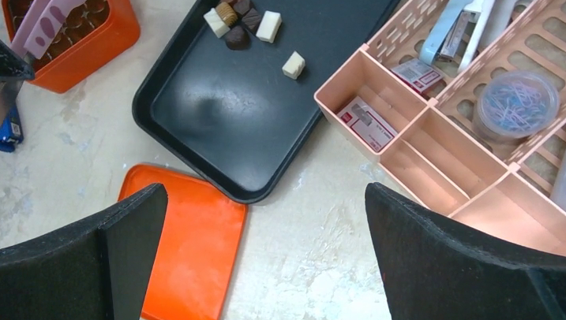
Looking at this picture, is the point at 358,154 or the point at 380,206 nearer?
the point at 380,206

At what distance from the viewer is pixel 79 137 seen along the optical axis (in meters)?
0.513

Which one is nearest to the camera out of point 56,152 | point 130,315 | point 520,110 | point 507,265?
point 507,265

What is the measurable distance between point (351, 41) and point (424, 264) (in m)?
0.368

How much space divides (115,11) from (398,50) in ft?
1.239

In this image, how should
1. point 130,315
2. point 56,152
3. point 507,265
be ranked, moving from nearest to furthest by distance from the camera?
point 507,265 → point 130,315 → point 56,152

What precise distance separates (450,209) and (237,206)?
23.5 centimetres

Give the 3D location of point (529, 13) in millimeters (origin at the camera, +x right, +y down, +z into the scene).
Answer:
(218, -131, 308)

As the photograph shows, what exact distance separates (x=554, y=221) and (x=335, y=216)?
194mm

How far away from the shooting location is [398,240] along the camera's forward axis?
0.115 metres

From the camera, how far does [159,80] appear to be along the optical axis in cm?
47.5

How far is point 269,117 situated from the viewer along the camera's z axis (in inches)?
16.97

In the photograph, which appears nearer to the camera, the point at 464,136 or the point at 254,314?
the point at 464,136

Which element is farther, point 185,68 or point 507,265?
point 185,68

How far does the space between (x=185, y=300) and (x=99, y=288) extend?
1.206 feet

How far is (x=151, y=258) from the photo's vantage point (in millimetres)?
129

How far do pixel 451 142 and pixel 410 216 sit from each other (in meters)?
0.254

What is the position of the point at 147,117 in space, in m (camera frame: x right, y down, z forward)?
(-0.191, -0.060, 0.473)

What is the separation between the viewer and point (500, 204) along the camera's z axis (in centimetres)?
33.1

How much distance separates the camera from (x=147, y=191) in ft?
0.422

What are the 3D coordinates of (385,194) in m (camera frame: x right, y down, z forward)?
(0.037, 0.013, 0.128)

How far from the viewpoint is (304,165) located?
411mm

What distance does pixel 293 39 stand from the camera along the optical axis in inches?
17.27
